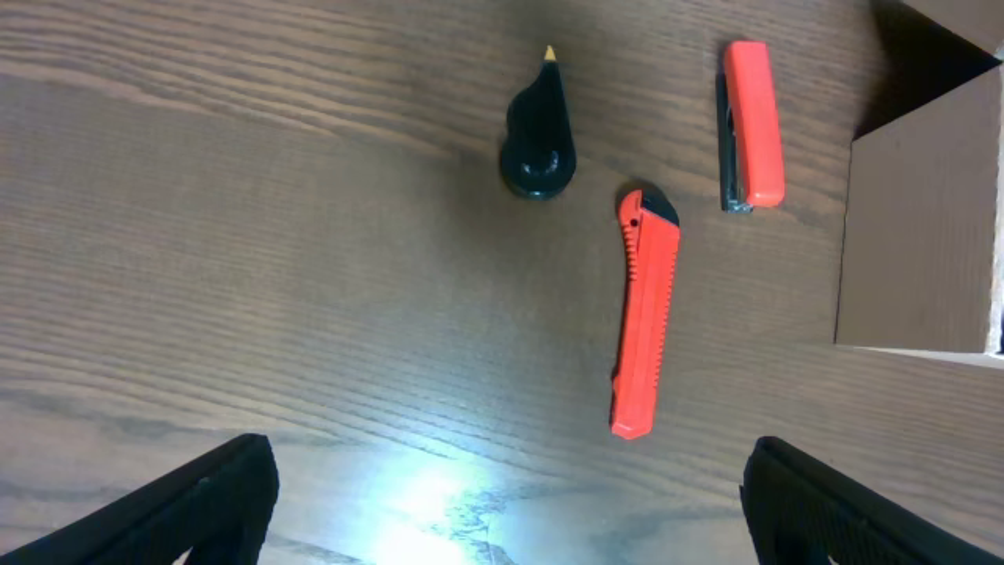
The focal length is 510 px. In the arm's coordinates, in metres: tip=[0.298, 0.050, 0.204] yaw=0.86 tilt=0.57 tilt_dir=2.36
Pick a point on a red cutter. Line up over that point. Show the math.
Red cutter: pixel (647, 214)
Spot straight below the gripper: (487, 376)
Error right in the image ≈ 0.094 m
Error up in the image ≈ 0.098 m
Image right, in the arm's axes = (cos(yaw), sin(yaw)) = (cos(0.86), sin(0.86)) = (0.652, 0.758)
Image up, in the arm's axes = (-sin(yaw), cos(yaw)) = (-0.758, 0.652)
Move = error right × image right + error up × image up = 0.094 × (0.652, 0.758) + 0.098 × (-0.758, 0.652) = (-0.013, 0.135) m
New position = tip + move = (0.298, 0.050) + (-0.013, 0.135) = (0.285, 0.185) m
Distance to move = √((-0.013)² + 0.135²) = 0.136 m
Lined up before moving (within 0.02 m)? 0.136 ≥ 0.02, so no
